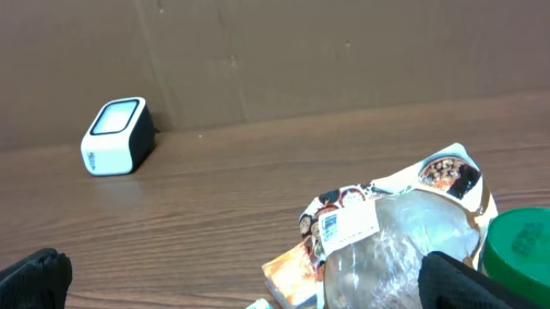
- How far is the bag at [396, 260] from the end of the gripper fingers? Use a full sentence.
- Right now, the bag at [396, 260] is 0.166 m from the gripper tips.
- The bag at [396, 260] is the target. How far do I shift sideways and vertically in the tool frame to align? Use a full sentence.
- Aligning the claw with the bag at [396, 260] in the gripper frame takes 0.093 m to the right and 0.094 m down.
